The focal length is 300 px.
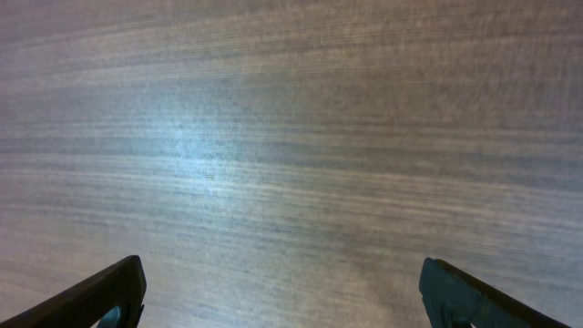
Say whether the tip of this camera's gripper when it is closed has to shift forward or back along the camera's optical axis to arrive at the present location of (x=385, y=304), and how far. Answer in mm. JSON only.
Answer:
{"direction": "forward", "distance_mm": 57}

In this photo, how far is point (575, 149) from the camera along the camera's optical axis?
0.13 metres

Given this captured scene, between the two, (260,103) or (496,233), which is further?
(260,103)

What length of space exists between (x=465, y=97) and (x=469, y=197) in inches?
1.90

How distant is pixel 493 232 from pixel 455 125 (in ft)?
0.18

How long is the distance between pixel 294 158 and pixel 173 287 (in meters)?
0.12

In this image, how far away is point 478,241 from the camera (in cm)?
14.0

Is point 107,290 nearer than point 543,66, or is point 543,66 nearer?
point 107,290

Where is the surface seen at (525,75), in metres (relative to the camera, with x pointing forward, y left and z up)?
(0.136, -0.110, 0.041)

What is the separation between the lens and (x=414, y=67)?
0.496 feet

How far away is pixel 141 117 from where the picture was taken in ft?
0.68

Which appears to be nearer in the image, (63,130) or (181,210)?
(181,210)

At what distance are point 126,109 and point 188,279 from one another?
127 millimetres

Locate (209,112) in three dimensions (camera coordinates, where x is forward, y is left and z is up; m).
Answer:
(0.189, 0.050, 0.032)

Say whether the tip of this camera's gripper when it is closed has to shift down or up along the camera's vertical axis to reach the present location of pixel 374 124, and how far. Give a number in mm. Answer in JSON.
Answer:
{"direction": "up", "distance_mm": 55}

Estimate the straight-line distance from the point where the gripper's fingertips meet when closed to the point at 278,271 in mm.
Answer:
81

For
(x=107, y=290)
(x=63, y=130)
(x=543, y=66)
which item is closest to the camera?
(x=107, y=290)

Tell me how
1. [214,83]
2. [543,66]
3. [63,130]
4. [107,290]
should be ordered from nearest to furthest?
[107,290]
[543,66]
[214,83]
[63,130]

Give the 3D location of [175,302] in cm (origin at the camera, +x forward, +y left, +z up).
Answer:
(19.2, 7.4, -9.2)

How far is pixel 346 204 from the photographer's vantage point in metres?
0.16

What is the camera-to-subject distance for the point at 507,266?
0.445ft

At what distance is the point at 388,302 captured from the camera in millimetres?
151

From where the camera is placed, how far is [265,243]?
174 millimetres

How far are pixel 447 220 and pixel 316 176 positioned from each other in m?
0.07

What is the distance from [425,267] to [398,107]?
87 millimetres

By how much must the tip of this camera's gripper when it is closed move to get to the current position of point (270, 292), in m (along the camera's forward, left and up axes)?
(0.077, 0.011, -0.041)

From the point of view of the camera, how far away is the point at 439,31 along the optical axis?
14.8cm
